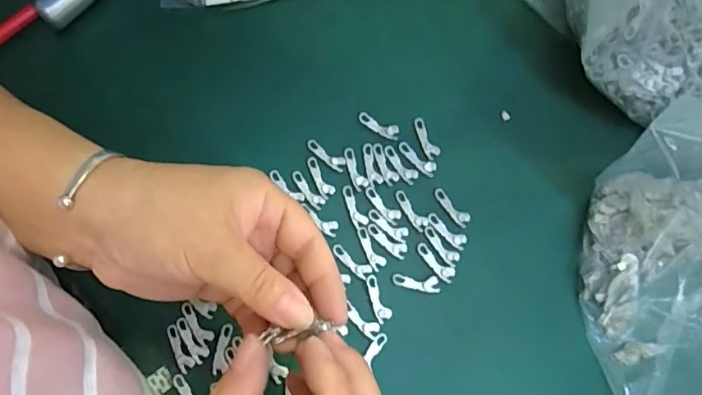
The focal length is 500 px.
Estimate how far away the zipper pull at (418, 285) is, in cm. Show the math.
Opposite edges: (392, 282), (439, 284)
Physical size ~ 2.8 cm
Size in the image = sqrt((439 - 392)**2 + (284 - 282)**2) = 47 px
Depth = focal length * physical size / size in the image = 500 * 2.8 / 47 = 29.8 cm
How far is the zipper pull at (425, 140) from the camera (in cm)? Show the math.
Opposite edges: (414, 119), (436, 158)
Physical size ~ 2.9 cm
Size in the image = sqrt((436 - 414)**2 + (158 - 119)**2) = 45 px
Depth = focal length * physical size / size in the image = 500 * 2.9 / 45 = 32.2 cm
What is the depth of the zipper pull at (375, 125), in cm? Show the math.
Opposite edges: (357, 118), (398, 135)
Physical size ~ 2.9 cm
Size in the image = sqrt((398 - 357)**2 + (135 - 118)**2) = 44 px
Depth = focal length * physical size / size in the image = 500 * 2.9 / 44 = 33.0 cm
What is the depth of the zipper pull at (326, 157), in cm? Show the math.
Opposite edges: (306, 144), (345, 167)
Physical size ~ 2.9 cm
Size in the image = sqrt((345 - 306)**2 + (167 - 144)**2) = 45 px
Depth = focal length * physical size / size in the image = 500 * 2.9 / 45 = 32.2 cm
